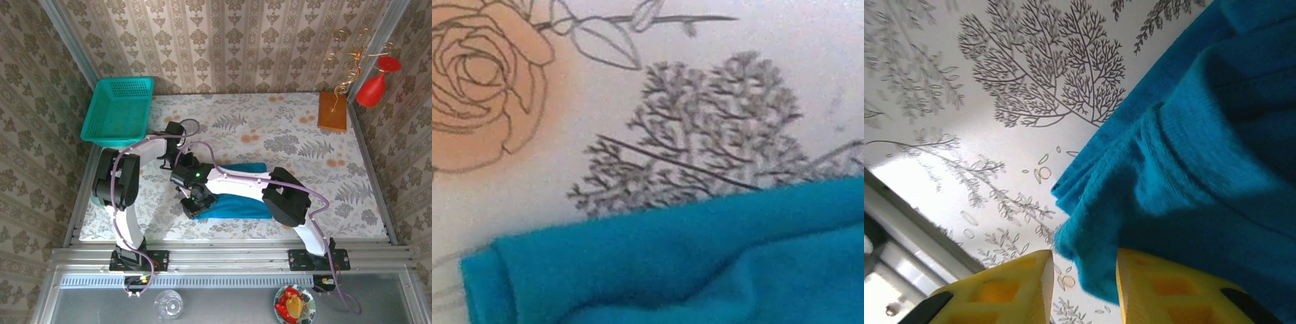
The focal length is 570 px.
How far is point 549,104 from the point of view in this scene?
8.6 cm

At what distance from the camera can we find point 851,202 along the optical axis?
11.5cm

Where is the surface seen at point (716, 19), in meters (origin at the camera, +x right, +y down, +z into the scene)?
(0.011, -0.023, 0.095)

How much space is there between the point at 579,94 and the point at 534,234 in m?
0.023

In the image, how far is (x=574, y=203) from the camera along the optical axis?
9.2cm

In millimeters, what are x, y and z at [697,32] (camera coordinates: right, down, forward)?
(8, -20, 94)

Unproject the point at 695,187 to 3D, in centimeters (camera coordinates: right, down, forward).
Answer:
(0.8, 0.5, 10.3)

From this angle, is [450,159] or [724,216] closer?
[450,159]

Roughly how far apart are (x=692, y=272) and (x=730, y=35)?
41 mm

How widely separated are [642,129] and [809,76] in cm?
3.4

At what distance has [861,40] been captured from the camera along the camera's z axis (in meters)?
0.111

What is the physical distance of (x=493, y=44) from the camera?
8.0 cm

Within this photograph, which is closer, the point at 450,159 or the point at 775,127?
the point at 450,159

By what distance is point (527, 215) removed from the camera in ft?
0.293

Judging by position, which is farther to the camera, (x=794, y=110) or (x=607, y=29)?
(x=794, y=110)

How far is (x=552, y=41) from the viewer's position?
0.275ft

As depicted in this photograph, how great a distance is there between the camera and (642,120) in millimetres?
94

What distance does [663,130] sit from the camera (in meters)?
0.096

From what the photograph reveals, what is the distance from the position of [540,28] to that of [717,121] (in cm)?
3.5

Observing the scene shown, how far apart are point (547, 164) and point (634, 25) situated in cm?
2.5
